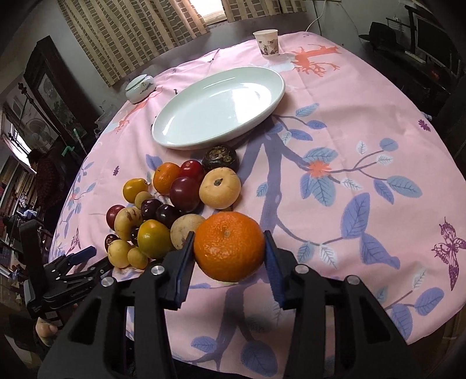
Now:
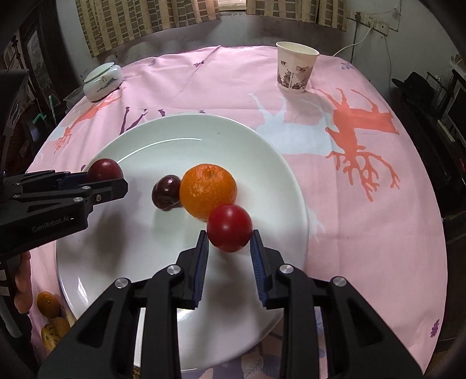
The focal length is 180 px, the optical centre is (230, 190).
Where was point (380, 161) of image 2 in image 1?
[324, 64]
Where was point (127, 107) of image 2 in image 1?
[174, 89]
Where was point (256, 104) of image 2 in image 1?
[252, 66]
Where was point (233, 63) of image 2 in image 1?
[232, 54]
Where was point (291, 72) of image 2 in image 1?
[266, 45]
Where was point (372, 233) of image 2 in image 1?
[325, 83]
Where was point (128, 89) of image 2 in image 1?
[166, 86]
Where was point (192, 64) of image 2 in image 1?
[206, 62]
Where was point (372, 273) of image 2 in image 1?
[331, 92]
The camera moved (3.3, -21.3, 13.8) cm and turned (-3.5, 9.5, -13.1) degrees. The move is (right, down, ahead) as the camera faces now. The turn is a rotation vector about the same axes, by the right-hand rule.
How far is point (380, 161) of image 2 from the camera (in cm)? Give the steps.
In image 1: (324, 64)
Lens distortion: too large to triangulate
Depth by eye ~ 16.5 cm
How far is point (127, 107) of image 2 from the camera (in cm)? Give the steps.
In image 1: (174, 89)
Lens distortion: too large to triangulate
Depth by eye ~ 28.1 cm
